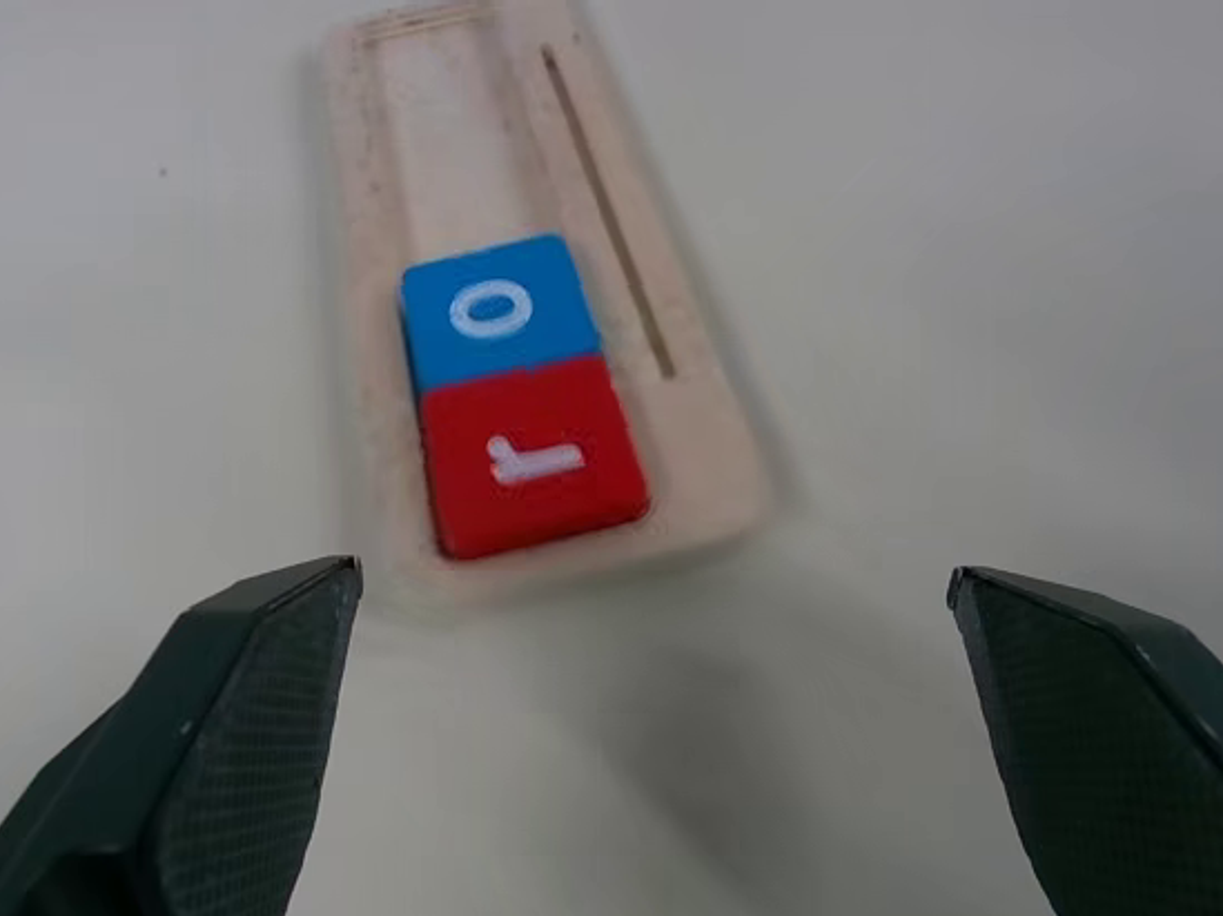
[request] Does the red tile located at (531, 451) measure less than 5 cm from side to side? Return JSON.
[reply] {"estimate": true}
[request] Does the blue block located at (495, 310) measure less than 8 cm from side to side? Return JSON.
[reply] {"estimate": true}
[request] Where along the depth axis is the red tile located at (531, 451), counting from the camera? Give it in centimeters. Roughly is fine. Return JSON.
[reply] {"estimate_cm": 14}
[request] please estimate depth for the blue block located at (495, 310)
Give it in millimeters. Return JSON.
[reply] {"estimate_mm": 150}
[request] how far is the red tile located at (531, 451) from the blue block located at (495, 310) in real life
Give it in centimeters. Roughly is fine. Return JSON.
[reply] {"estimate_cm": 3}
